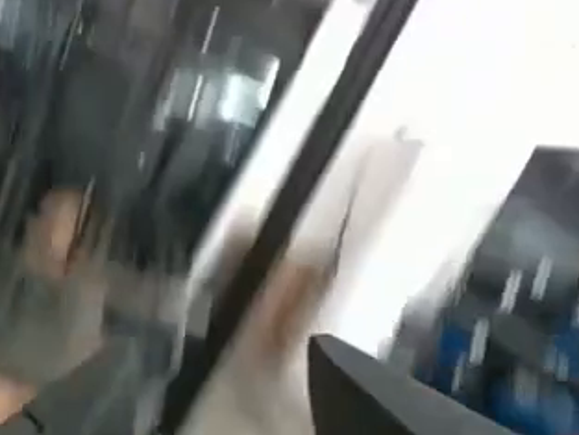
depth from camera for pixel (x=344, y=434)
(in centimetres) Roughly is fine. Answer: 9
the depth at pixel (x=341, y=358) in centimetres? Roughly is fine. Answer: 10
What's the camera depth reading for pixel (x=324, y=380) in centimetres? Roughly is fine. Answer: 10
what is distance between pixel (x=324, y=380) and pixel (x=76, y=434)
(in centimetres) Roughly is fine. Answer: 4
